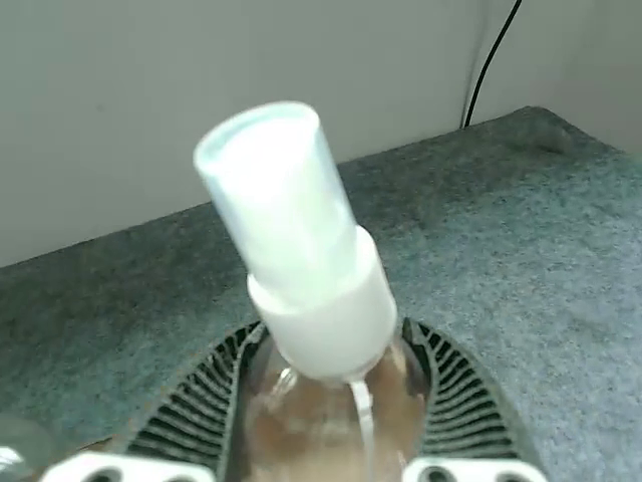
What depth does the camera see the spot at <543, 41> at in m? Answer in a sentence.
Along the camera's viewing axis, the spot at <543, 41> is 0.395 m out.

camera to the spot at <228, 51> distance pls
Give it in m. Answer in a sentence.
The spot at <228, 51> lies at roughly 0.292 m from the camera.

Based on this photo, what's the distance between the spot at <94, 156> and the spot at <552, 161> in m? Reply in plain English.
Straight-line distance, the spot at <94, 156> to the spot at <552, 161>: 0.330 m.

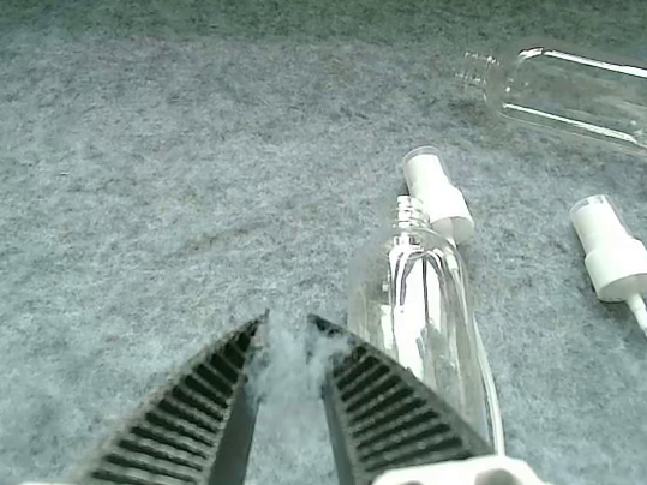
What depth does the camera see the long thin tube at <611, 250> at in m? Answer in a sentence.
Along the camera's viewing axis, the long thin tube at <611, 250> is 0.238 m out.

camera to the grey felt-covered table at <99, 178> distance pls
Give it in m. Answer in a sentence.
The grey felt-covered table at <99, 178> lies at roughly 0.244 m from the camera.

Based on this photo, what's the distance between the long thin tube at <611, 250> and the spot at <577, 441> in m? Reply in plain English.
Straight-line distance, the long thin tube at <611, 250> to the spot at <577, 441>: 0.084 m.

